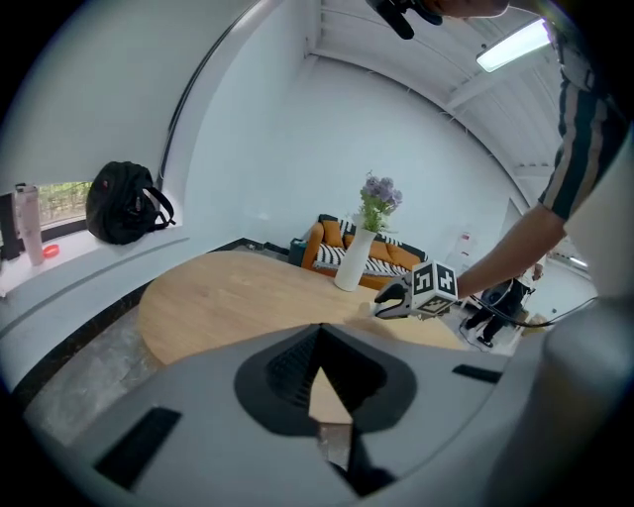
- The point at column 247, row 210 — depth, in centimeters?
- around 160.0 cm
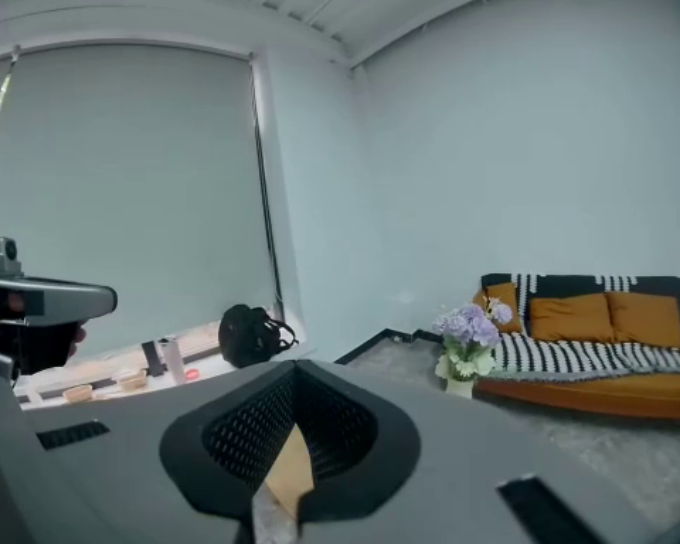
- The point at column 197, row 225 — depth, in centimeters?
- around 105.4 cm
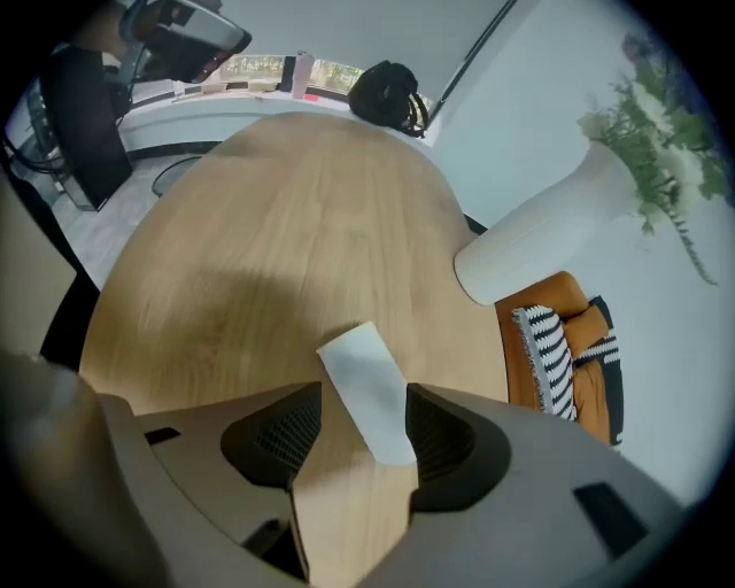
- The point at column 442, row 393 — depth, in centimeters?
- around 8.0 cm
